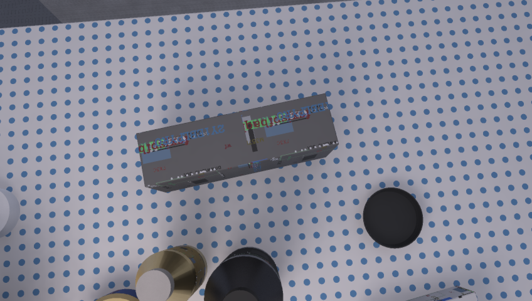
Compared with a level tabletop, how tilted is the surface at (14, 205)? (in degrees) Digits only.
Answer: 90
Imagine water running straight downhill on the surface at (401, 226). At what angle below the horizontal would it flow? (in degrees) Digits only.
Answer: 0
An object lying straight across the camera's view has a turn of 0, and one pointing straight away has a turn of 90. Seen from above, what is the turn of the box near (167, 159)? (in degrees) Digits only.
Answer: 13
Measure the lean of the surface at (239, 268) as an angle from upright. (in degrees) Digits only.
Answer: 33
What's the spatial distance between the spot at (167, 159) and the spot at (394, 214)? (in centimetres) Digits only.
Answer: 27.4
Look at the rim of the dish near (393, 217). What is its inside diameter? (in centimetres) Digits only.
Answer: 6.8
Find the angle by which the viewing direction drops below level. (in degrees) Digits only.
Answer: 80
